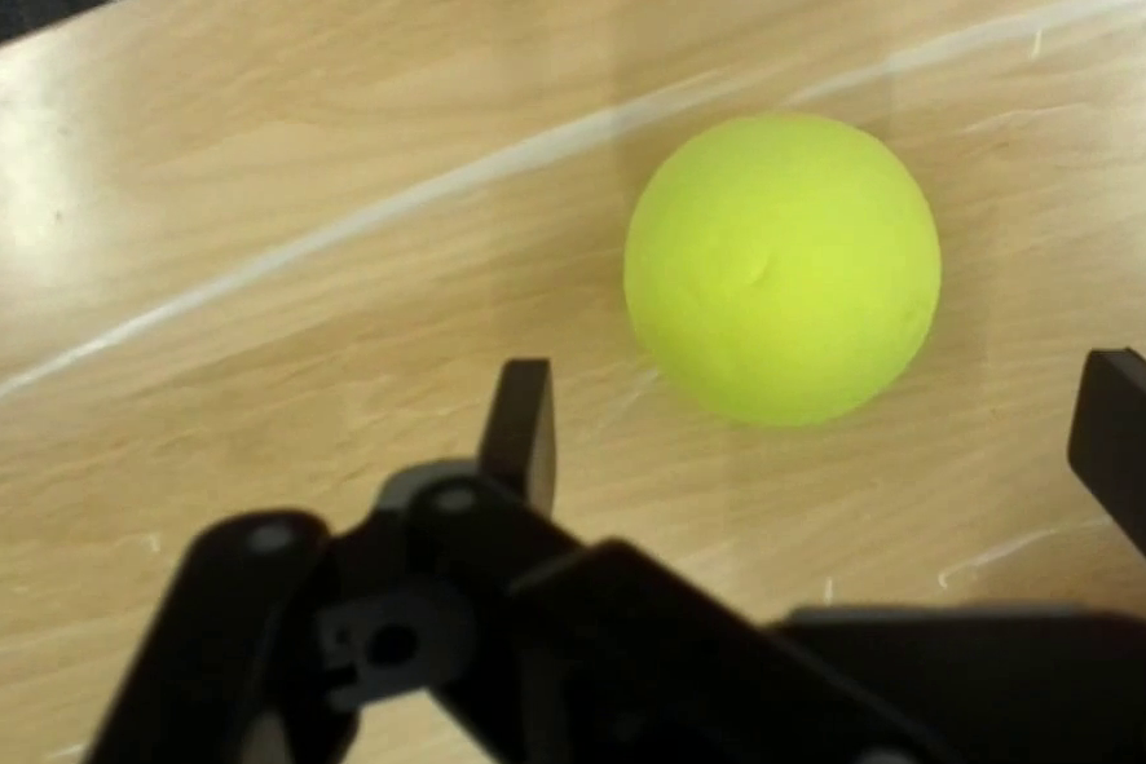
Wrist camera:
I'd like to know the width of the ball. [cm]
5.8

